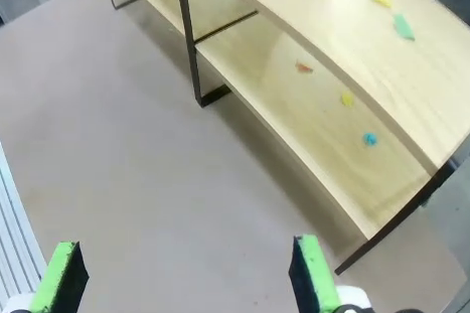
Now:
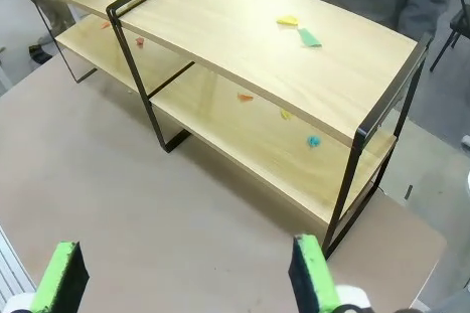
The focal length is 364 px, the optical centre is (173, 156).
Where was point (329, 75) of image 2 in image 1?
[422, 79]
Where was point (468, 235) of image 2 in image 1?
out of view
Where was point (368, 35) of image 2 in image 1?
[465, 43]
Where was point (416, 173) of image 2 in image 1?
hidden
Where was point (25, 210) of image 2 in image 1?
[34, 140]
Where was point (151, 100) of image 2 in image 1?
[197, 46]
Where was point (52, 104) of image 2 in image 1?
[84, 28]
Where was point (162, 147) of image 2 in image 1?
[197, 100]
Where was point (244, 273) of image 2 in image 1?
[258, 260]
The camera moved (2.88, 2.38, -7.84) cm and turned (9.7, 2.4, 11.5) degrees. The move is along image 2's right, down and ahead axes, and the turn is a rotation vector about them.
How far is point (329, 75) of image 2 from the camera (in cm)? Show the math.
In image 1: (422, 79)
Lens distortion: too large to triangulate
Depth ≈ 37.5 cm
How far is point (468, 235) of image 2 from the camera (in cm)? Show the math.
In image 1: out of view, so can't triangulate
Depth ≈ 122.0 cm
